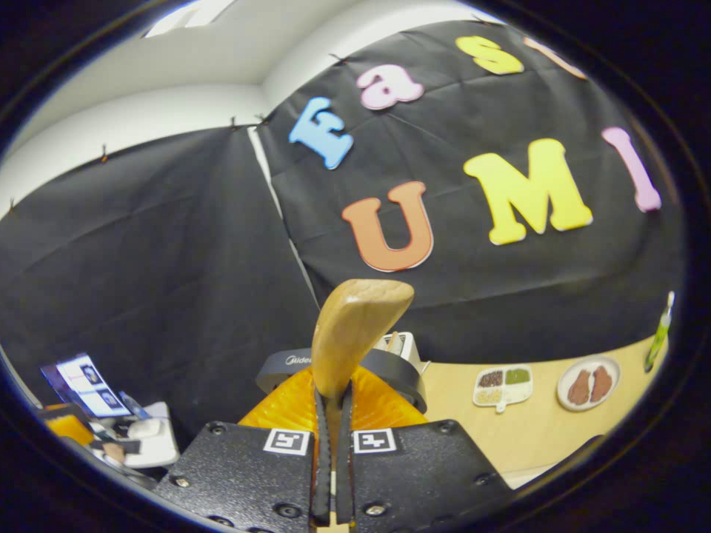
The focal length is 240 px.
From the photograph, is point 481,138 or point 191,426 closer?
point 481,138

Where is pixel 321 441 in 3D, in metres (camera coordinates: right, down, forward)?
(-0.010, 0.071, 0.062)

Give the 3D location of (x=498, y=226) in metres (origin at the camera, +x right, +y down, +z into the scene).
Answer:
(0.423, -0.131, 0.595)

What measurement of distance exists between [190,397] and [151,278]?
63.5 cm

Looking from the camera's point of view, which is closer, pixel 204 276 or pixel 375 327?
pixel 375 327

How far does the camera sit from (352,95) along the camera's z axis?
0.689 meters

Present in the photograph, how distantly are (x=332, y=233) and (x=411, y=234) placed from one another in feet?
0.978

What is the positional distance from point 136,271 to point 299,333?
777 millimetres

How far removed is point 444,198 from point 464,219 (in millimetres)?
95

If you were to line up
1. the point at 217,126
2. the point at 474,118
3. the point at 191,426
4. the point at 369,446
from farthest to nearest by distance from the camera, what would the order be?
the point at 217,126
the point at 191,426
the point at 474,118
the point at 369,446

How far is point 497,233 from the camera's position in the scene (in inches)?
23.71

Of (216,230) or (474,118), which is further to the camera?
(216,230)

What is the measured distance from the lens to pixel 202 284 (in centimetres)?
85.8

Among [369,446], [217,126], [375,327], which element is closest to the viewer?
[369,446]

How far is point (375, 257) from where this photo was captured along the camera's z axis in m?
0.827

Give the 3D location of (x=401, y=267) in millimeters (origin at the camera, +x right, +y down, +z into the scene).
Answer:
(158, 4, 794)

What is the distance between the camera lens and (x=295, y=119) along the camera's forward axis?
2.627 ft

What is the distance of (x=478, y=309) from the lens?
676 millimetres

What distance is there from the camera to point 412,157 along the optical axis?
2.228 ft

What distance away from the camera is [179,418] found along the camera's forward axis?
64.3 cm

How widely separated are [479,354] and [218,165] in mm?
1372

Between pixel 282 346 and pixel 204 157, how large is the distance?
1.079 meters

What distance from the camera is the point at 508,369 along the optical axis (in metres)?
0.506
